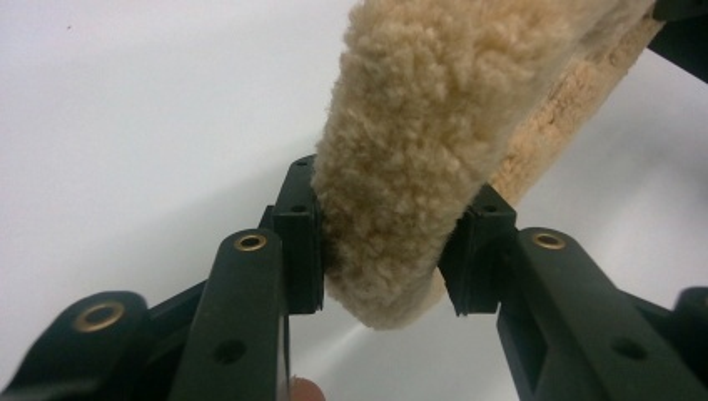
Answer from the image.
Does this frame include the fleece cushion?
Yes.
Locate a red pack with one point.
Not in this picture.
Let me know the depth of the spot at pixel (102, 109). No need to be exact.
0.20m.
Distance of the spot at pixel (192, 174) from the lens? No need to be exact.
0.19m.
